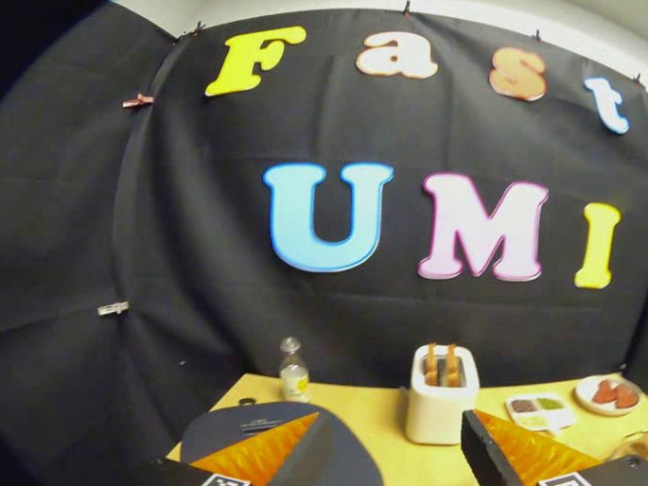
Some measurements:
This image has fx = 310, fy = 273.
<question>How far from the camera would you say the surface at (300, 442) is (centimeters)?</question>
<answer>About 10.5 centimeters.</answer>
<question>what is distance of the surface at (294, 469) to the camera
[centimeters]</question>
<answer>About 8.4 centimeters.</answer>
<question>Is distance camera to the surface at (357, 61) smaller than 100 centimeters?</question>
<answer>Yes.</answer>
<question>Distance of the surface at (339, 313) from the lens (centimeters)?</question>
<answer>About 74.8 centimeters.</answer>
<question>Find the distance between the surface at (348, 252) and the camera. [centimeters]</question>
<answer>About 74.2 centimeters.</answer>
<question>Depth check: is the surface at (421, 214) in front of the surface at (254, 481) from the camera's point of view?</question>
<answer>No.</answer>
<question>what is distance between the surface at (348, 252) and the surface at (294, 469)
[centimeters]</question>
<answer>About 66.6 centimeters.</answer>
